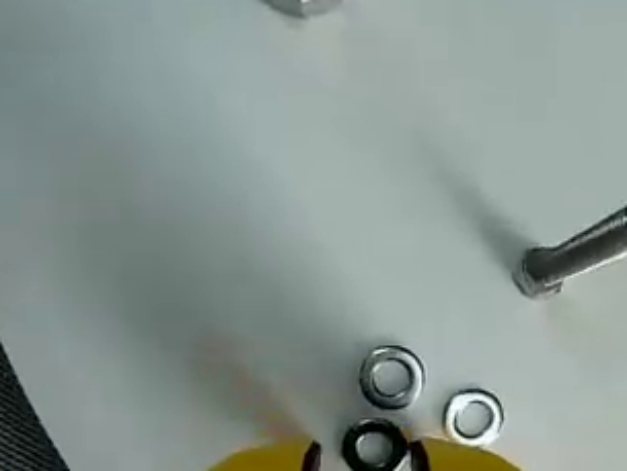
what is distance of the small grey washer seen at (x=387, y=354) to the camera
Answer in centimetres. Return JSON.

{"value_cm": 12.9}

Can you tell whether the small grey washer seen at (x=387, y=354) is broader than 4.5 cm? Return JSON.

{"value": false}

